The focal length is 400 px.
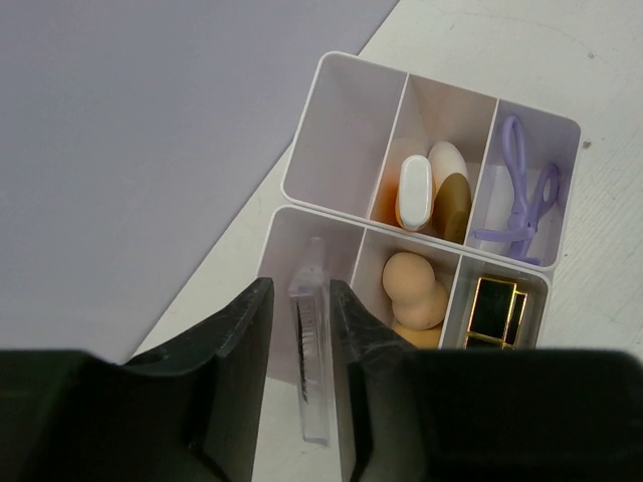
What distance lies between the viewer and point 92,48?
0.225 meters

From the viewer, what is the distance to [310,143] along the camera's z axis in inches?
9.33

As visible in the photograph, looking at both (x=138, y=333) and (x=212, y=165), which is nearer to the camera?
(x=212, y=165)

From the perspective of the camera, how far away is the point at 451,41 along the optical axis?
349 mm

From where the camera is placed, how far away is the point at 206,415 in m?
0.065

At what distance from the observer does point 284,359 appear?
0.230 meters

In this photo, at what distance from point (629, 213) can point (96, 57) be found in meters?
0.357

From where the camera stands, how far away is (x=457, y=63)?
0.342 metres

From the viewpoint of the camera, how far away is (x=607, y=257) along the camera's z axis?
0.873 feet

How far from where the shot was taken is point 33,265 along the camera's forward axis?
0.280 metres

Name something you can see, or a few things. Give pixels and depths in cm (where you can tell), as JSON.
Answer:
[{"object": "white box", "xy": [342, 111], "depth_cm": 25.8}, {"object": "clear case", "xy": [312, 342]}]

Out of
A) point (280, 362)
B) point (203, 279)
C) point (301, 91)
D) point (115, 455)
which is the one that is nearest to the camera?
point (115, 455)

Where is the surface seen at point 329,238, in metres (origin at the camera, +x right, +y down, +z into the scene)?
(0.009, -0.004, 0.246)

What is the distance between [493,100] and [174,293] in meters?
0.339

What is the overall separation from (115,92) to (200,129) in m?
0.074

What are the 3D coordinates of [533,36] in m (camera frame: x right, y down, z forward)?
(0.181, -0.171, 0.320)

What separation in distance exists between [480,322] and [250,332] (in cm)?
19.1

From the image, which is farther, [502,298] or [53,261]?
[53,261]
